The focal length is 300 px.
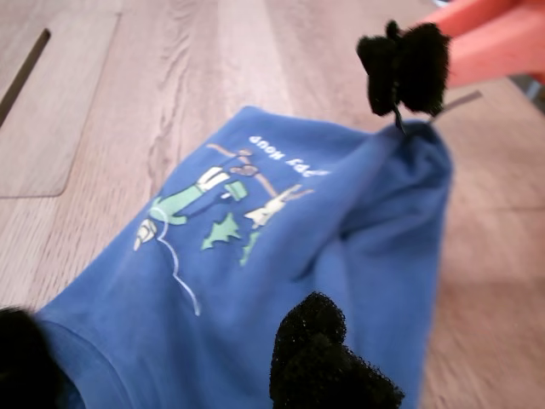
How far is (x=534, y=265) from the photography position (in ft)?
0.70

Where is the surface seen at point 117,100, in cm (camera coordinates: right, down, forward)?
(-14.4, -9.5, 27.5)

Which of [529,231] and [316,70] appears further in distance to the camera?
[316,70]

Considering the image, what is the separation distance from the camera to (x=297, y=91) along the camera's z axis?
1.006 ft

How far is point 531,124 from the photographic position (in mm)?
310

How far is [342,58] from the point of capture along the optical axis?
0.35 m

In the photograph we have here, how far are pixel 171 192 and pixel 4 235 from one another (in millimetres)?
115

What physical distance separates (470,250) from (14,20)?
1.728 feet

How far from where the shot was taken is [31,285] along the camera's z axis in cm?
17.5

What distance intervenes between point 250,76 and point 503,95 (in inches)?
11.47

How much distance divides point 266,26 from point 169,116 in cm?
20.1

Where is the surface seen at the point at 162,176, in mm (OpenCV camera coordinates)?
(-86, -20, 230)

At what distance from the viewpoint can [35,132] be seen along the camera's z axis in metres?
0.24

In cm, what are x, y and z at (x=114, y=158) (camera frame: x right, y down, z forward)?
(-12.6, -3.5, 23.7)

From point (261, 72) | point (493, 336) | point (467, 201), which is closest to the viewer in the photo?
point (493, 336)

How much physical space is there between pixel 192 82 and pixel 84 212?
6.60 inches

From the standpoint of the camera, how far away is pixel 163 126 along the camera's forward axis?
0.857 feet

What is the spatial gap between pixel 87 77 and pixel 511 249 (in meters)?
0.40

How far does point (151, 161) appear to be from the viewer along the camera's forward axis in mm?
238

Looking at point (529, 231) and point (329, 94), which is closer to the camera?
point (529, 231)

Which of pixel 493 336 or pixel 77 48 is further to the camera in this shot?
pixel 77 48

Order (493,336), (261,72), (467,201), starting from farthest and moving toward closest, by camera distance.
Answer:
(261,72)
(467,201)
(493,336)

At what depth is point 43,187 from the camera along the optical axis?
214 mm
